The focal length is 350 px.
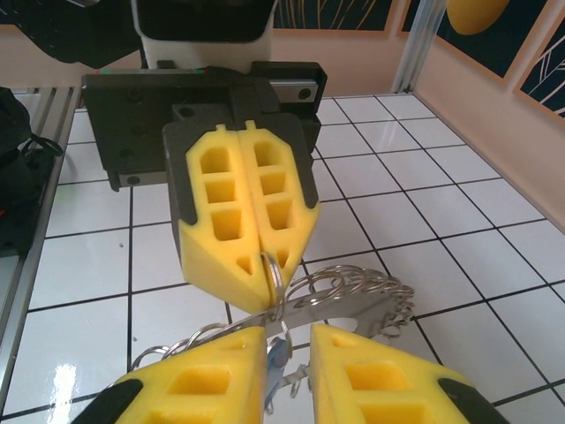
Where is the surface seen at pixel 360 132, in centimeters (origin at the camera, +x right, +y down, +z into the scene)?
(14.7, -15.6, 65.5)

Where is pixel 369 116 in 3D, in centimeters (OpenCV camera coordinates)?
(17.6, -20.1, 70.2)

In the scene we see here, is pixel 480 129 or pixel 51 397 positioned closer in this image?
pixel 51 397

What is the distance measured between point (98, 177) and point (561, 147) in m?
0.703

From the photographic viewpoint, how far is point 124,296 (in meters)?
0.374

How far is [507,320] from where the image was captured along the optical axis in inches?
15.69

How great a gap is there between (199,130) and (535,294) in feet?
1.562

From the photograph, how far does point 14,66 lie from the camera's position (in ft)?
2.039

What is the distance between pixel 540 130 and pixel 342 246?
1.325 feet

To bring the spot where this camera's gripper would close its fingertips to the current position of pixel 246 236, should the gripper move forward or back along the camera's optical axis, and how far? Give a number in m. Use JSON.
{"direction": "forward", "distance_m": 0.023}

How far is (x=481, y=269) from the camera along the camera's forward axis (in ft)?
1.470

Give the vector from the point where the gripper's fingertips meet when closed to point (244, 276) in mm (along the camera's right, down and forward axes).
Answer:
(-14, -15, 18)

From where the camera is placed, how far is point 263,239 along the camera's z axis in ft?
0.384

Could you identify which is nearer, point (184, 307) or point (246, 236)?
point (246, 236)

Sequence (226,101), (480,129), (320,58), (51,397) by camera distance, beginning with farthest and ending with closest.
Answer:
(320,58), (480,129), (51,397), (226,101)

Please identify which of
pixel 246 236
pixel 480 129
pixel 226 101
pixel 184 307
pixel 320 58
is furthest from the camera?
pixel 320 58

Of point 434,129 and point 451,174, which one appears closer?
point 451,174

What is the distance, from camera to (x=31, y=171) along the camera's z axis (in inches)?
18.88

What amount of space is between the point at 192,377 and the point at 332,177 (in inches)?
19.63

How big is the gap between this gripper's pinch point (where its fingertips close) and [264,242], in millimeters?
36

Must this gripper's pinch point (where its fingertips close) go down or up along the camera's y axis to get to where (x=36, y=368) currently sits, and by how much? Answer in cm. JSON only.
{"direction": "down", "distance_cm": 10.5}

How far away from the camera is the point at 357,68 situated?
2.624ft

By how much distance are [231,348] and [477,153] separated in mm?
699

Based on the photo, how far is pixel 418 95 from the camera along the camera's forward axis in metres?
0.831

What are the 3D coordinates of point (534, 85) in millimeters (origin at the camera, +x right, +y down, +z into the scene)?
(413, -214, 565)

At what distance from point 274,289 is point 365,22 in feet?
2.559

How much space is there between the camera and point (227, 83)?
13.8 cm
